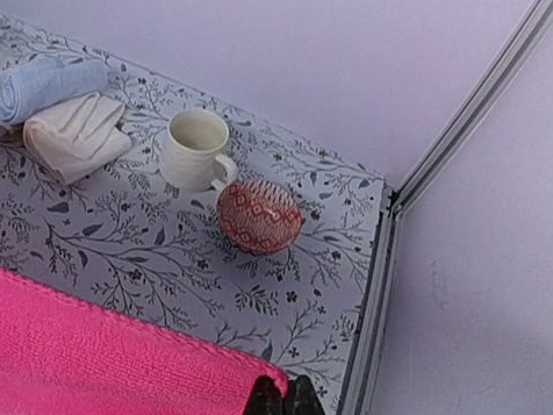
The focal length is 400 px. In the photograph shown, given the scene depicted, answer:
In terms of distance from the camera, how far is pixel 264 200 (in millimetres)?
574

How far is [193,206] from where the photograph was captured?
568mm

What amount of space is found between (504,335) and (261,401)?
0.324 m

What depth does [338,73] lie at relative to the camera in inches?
24.21

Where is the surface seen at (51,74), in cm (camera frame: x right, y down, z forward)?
(-34.2, -19.7, 51.0)

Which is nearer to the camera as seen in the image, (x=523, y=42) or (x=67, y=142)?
(x=523, y=42)

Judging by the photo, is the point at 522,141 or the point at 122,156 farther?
the point at 122,156

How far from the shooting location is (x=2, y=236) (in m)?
0.446

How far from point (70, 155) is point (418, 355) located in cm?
56.0

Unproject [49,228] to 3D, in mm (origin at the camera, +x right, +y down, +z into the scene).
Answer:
(-307, 31, 476)

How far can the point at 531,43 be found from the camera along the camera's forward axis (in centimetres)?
43.6

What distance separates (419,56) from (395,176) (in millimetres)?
249

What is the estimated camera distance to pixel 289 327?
1.643ft

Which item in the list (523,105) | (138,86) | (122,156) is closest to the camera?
(523,105)

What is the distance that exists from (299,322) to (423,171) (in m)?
0.354

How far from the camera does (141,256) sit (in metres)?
0.499

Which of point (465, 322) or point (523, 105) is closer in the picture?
point (465, 322)

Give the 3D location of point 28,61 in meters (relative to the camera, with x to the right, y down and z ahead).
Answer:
(-0.496, -0.285, 0.644)

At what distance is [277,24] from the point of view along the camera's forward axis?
58.2cm

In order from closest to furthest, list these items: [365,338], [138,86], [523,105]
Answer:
[523,105] < [365,338] < [138,86]

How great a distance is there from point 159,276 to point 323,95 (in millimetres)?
396

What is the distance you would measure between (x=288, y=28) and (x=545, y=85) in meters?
0.389

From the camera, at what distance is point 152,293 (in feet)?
1.555
